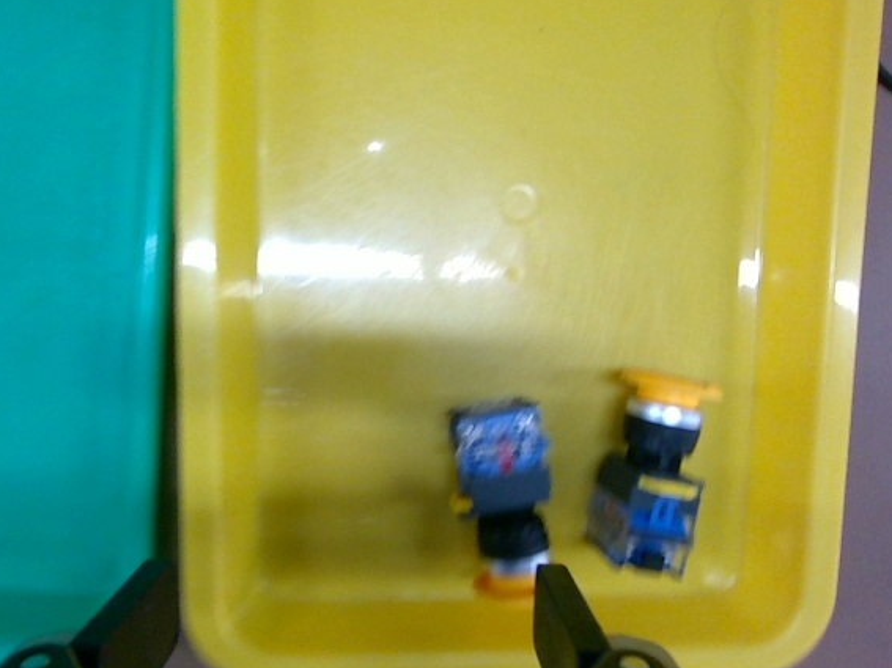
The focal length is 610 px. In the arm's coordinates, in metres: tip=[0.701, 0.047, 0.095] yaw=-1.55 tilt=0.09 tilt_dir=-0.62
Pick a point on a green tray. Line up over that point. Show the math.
Green tray: at (21, 293)
Going straight down, the gripper lands at: (362, 487)
Gap right in the image ~ -0.138 m
Gap up in the image ~ 0.084 m
Image right, in the arm's axes = (cos(yaw), sin(yaw)) = (cos(-1.55), sin(-1.55)) = (0.021, -1.000)
Image up, in the arm's axes = (-sin(yaw), cos(yaw)) = (1.000, 0.021)
Move = gap right * image right + gap up * image up = -0.138 * (0.021, -1.000) + 0.084 * (1.000, 0.021) = (0.081, 0.140) m
New position = tip + move = (0.701, 0.047) + (0.081, 0.140) = (0.782, 0.187) m
Length of the move = sqrt(0.081**2 + 0.140**2) = 0.162 m
Lined up already (within 0.02 m)? 0.162 >= 0.02, so no
